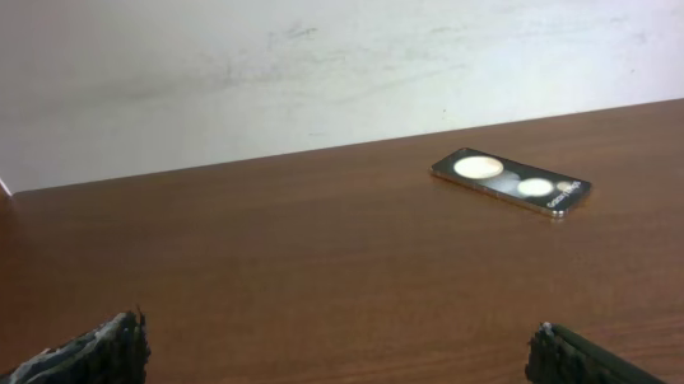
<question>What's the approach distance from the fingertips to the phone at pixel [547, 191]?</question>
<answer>About 31.8cm.</answer>
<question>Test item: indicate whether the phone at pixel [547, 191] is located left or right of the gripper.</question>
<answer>Right.</answer>
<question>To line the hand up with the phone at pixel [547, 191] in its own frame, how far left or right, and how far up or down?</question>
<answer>Right 20.9cm, then down 11.2cm.</answer>
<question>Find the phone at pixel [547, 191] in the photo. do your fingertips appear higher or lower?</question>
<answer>Lower.</answer>
